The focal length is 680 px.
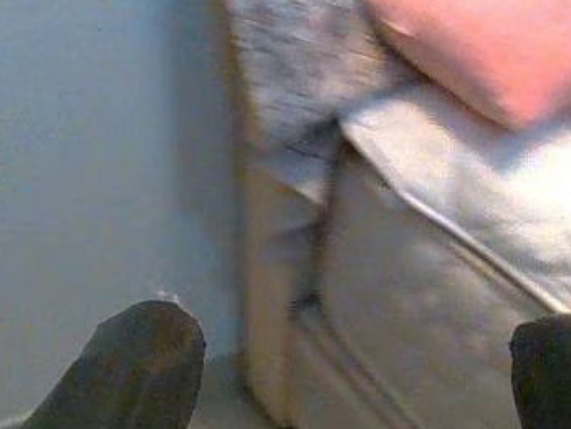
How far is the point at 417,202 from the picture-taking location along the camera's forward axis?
0.67 meters

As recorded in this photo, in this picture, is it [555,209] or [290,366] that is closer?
[555,209]

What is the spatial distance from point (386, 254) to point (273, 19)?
269mm

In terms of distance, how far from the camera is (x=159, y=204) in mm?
942

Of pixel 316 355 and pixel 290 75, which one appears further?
pixel 316 355

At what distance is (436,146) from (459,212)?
0.265 feet

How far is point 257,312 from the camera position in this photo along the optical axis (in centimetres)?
99.1

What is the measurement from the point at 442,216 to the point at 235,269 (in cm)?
46.3

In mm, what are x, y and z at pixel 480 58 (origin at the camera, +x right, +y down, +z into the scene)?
(185, -145, 652)

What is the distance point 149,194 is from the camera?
0.93 meters

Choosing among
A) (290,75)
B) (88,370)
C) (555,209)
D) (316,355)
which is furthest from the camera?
(316,355)

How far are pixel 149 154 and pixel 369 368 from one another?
396 millimetres

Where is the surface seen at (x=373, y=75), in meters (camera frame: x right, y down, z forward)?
(0.096, -0.149, 0.755)

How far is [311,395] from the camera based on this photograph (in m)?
0.93

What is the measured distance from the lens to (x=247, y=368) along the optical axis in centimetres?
109.6

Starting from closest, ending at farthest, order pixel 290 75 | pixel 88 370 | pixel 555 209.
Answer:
1. pixel 88 370
2. pixel 555 209
3. pixel 290 75

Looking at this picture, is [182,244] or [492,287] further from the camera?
[182,244]

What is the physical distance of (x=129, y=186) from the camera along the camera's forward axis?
0.91 metres

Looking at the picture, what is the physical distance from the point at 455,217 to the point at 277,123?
0.22 metres

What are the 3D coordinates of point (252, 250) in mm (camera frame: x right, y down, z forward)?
(-46, 53, 945)

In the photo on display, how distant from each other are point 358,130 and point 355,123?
0.034 feet

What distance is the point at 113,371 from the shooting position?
77mm

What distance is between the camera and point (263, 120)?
2.425 ft
